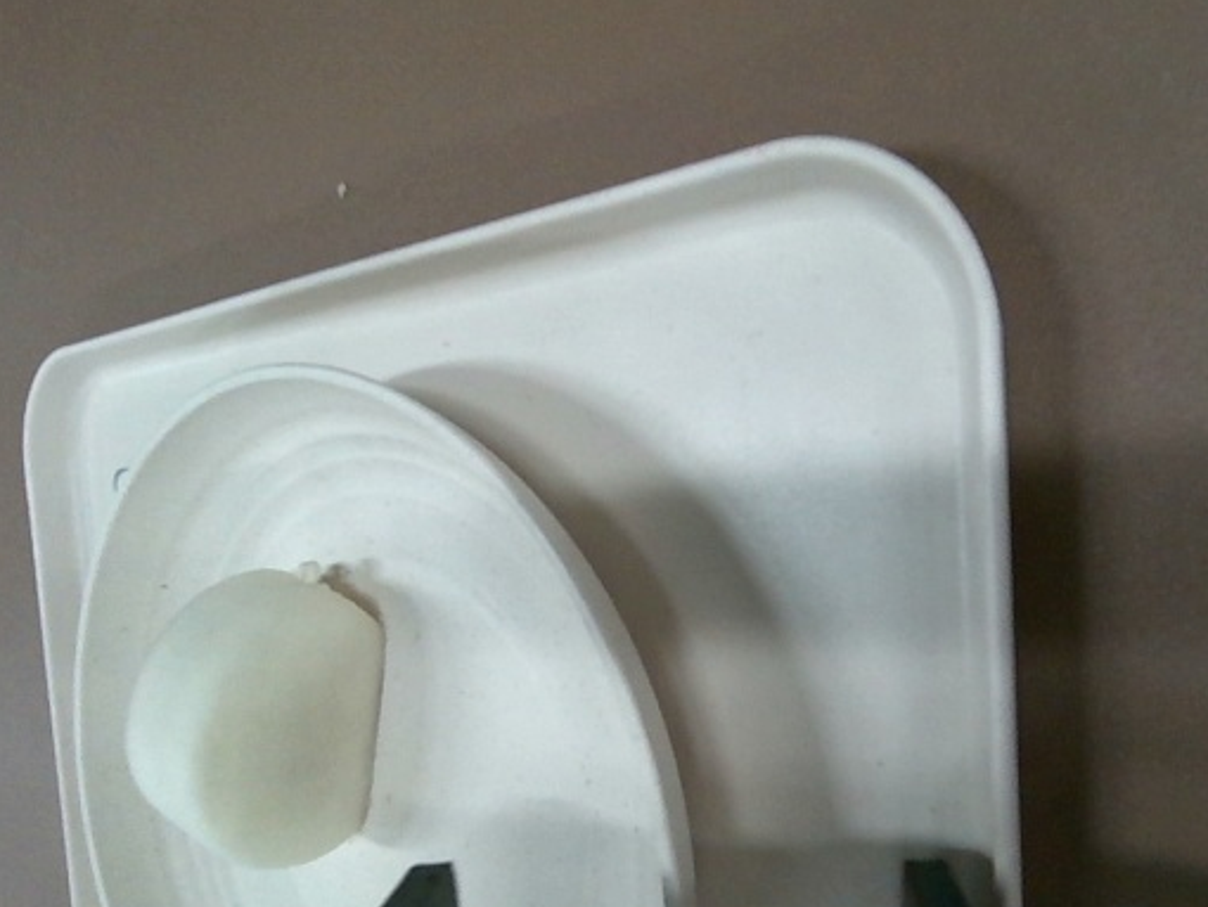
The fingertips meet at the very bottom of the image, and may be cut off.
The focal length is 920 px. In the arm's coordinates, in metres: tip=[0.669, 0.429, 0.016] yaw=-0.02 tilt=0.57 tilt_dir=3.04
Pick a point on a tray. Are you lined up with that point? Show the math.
Tray: at (730, 358)
Going straight down, the gripper lands at: (679, 891)
Error right in the image ≈ 0.008 m
Error up in the image ≈ 0.094 m
Image right, in the arm's axes = (cos(yaw), sin(yaw)) = (cos(-0.02), sin(-0.02)) = (1.000, -0.020)
Image up, in the arm's axes = (-sin(yaw), cos(yaw)) = (0.020, 1.000)
Move = error right × image right + error up × image up = 0.008 × (1.000, -0.020) + 0.094 × (0.020, 1.000) = (0.010, 0.094) m
Target = tip + move = (0.669, 0.429) + (0.010, 0.094) = (0.679, 0.523) m
Length of the move = √(0.010² + 0.094²) = 0.095 m
Lined up (within 0.02 m)? 0.095 ≥ 0.02, so no
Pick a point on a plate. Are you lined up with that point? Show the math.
Plate: at (527, 773)
Going straight down, the gripper lands at: (679, 891)
Error right in the image ≈ -0.044 m
Error up in the image ≈ 0.013 m
Image right, in the arm's axes = (cos(yaw), sin(yaw)) = (cos(-0.02), sin(-0.02)) = (1.000, -0.020)
Image up, in the arm's axes = (-sin(yaw), cos(yaw)) = (0.020, 1.000)
Move = error right × image right + error up × image up = -0.044 × (1.000, -0.020) + 0.013 × (0.020, 1.000) = (-0.044, 0.014) m
Target = tip + move = (0.669, 0.429) + (-0.044, 0.014) = (0.625, 0.443) m
Length of the move = √((-0.044)² + 0.014²) = 0.046 m
Lined up (within 0.02 m)? 0.046 ≥ 0.02, so no
